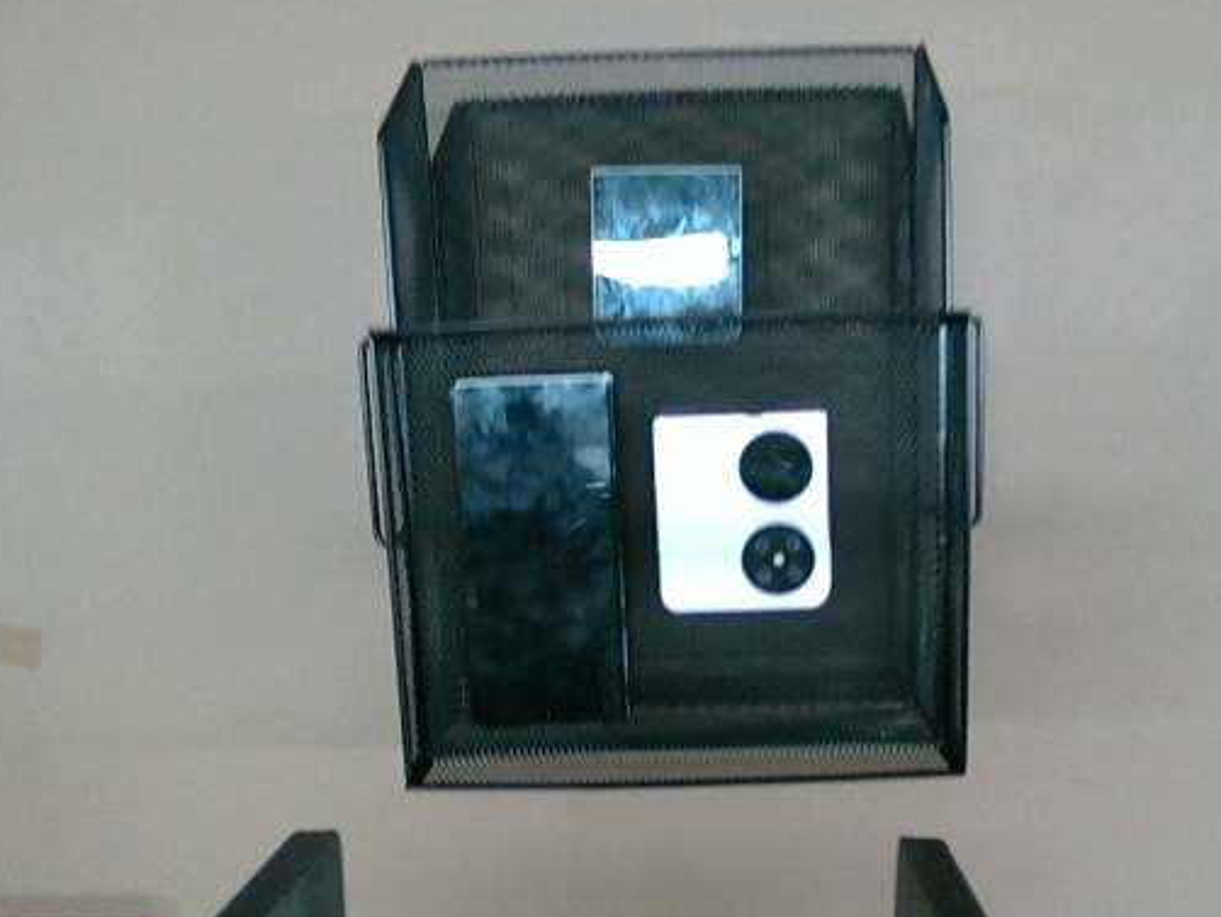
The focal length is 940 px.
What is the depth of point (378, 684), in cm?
56.3
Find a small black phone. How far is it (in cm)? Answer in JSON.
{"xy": [665, 246], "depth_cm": 46.2}
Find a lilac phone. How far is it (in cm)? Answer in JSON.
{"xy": [740, 512], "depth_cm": 41.3}
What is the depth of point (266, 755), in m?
0.569
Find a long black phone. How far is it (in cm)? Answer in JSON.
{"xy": [538, 548], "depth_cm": 42.3}
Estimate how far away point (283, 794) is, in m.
0.572
